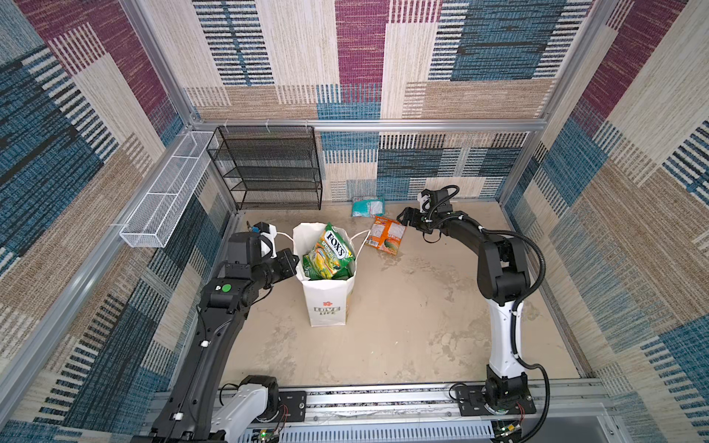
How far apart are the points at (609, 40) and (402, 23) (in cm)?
54.8
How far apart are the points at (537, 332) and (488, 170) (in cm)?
64.6
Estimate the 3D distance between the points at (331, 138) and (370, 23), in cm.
38.6
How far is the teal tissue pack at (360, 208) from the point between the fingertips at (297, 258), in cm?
49.9
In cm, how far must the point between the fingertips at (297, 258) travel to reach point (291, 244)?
4.4
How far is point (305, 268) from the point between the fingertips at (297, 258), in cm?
11.1
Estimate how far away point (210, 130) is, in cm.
92.8
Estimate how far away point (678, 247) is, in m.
0.58
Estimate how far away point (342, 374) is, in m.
0.80
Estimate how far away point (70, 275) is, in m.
0.55
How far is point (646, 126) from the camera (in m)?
0.64
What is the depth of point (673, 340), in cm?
60.1
